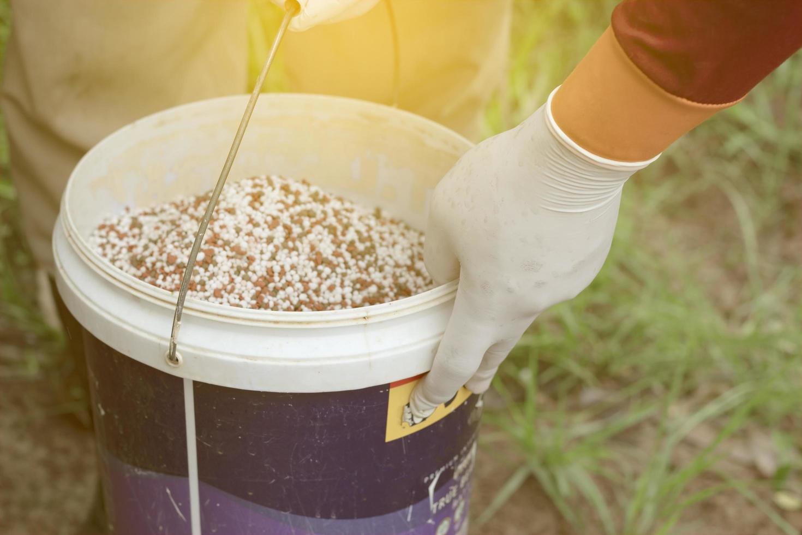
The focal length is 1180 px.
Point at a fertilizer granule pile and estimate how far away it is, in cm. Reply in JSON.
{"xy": [270, 248], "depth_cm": 81.2}
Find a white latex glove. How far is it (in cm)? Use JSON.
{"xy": [513, 244], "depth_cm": 69.0}
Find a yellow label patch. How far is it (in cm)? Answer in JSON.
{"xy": [402, 399], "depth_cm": 73.0}
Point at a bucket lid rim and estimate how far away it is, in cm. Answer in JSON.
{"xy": [238, 311], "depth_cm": 68.3}
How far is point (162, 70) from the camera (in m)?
0.938
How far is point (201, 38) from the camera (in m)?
0.959
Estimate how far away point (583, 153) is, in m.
0.655
